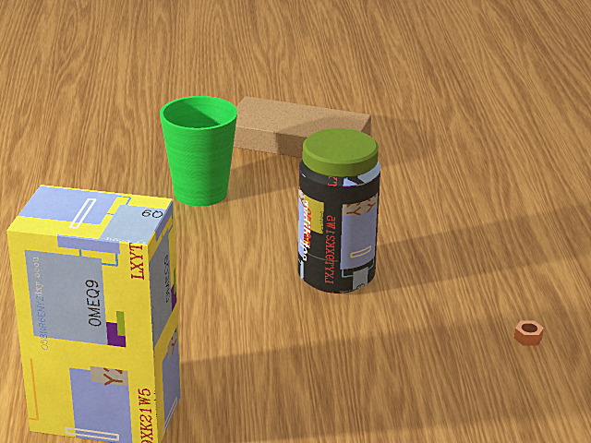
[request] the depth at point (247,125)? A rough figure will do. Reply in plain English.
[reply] 1.3 m from the camera.
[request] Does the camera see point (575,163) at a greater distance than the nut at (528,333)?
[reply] yes
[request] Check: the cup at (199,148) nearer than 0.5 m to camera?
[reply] no
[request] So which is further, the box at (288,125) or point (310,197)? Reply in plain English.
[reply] The farther one is the box at (288,125).
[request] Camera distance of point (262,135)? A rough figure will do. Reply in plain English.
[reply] The depth is 1.3 m.
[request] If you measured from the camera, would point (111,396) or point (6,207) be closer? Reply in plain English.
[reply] Point (111,396) is closer.
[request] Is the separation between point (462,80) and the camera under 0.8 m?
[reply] no
